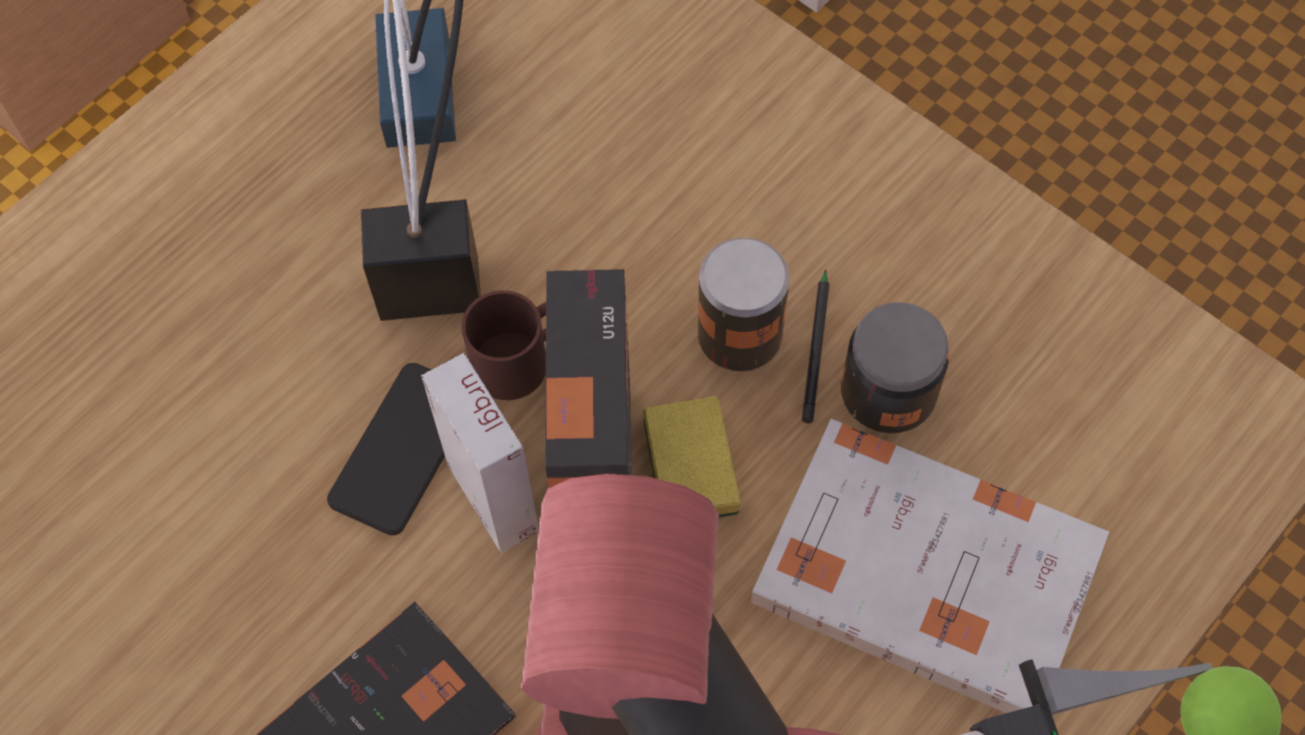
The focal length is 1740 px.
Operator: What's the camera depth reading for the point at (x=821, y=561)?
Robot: 1.40m
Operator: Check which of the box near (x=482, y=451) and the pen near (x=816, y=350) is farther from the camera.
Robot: the pen
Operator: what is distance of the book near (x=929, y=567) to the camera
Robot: 1.40m
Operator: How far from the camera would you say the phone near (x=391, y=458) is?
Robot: 1.47m
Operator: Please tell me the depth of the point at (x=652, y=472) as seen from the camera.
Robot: 1.47m
